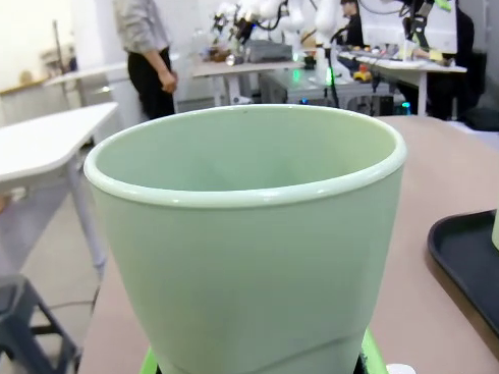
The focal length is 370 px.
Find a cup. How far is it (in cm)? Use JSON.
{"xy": [246, 215], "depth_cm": 5.9}
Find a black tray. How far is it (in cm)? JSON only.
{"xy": [496, 283], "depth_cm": 25.5}
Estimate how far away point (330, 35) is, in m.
1.794
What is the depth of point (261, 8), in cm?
177.4
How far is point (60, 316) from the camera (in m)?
1.487
